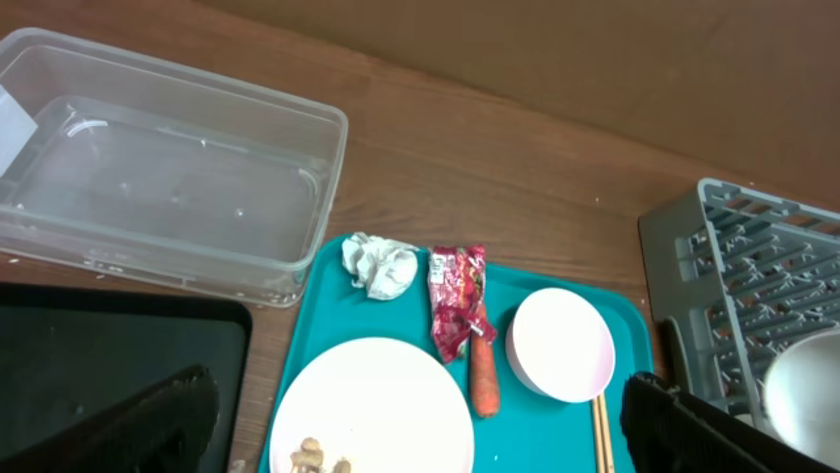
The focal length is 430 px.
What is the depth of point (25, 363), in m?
0.363
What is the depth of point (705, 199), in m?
0.536
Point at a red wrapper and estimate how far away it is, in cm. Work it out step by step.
Position in the image: (456, 263)
Endpoints: (457, 247), (465, 350)
Span in the image = √((465 − 457)² + (350 − 247)²) = 103 px
Real span ≈ 11.4 cm
Distance = focal length × real span / span in the image = 430 × 11.4 / 103 = 47.6 cm
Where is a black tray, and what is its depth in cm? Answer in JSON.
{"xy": [95, 343], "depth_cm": 38.3}
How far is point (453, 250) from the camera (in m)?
0.484
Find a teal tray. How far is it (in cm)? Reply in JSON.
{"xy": [538, 438], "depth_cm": 44.5}
